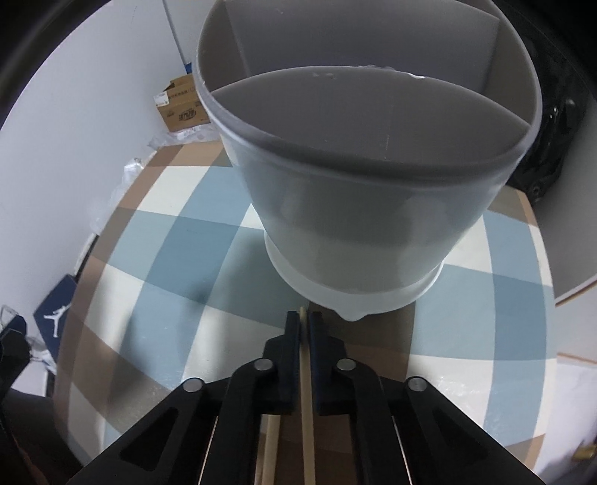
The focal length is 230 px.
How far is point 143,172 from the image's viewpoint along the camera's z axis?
0.704ft

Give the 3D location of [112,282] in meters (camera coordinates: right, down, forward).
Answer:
(-0.170, 0.021, 0.149)

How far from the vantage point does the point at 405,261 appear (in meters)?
0.071

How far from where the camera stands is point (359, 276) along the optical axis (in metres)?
0.084

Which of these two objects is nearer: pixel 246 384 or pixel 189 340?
pixel 246 384

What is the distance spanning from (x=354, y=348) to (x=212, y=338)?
84 millimetres

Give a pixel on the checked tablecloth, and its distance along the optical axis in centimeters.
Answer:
(167, 269), 15.1 centimeters

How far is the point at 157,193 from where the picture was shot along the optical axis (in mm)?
192

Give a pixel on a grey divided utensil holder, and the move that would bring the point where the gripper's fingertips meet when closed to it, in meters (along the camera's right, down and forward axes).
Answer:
(372, 208), offset (0.013, -0.047, -0.082)

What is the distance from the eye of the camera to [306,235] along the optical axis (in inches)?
2.70

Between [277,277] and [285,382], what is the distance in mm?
79

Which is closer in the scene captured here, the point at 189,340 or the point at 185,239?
the point at 189,340

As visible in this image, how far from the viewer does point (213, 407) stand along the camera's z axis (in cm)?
6.2

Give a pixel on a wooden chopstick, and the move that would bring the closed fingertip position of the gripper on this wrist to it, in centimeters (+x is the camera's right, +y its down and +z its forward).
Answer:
(306, 403), offset (0.0, 3.9, -2.5)

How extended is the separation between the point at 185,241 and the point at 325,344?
0.432 feet

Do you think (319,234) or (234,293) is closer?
(319,234)

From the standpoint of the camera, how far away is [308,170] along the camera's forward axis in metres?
0.042

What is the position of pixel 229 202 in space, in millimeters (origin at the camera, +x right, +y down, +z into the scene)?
(-62, -47, 176)

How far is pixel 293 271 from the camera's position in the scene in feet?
0.383

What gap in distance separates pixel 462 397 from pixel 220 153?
28.9 cm
